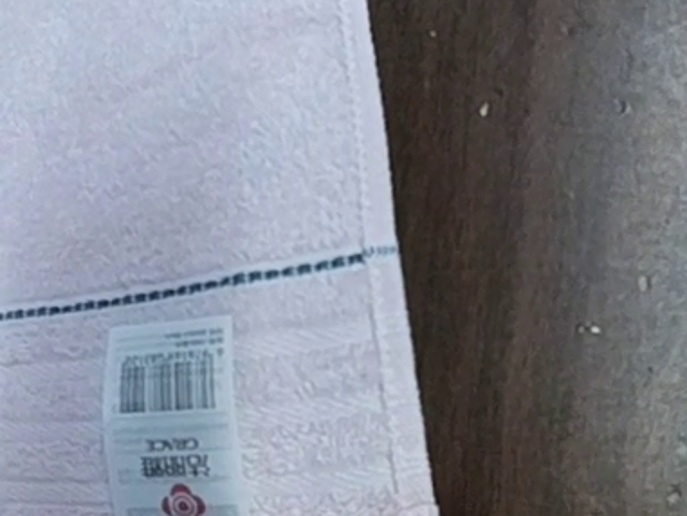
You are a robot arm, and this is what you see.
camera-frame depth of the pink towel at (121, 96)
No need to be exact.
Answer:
Around 15 cm.
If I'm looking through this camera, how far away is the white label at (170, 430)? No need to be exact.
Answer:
13 cm, roughly.
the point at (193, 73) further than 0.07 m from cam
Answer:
Yes.
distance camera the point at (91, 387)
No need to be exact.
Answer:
14 cm, roughly.
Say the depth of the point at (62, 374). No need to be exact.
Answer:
It's about 14 cm away.
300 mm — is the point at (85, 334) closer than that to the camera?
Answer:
Yes.
